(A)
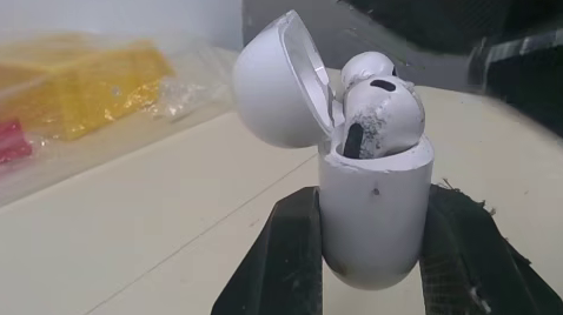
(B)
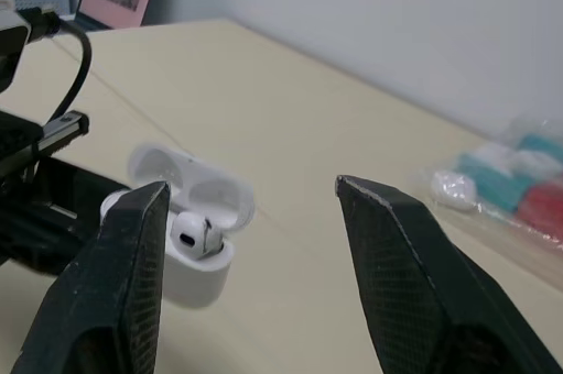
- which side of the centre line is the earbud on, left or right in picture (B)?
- Left
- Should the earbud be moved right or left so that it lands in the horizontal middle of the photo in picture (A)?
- Left
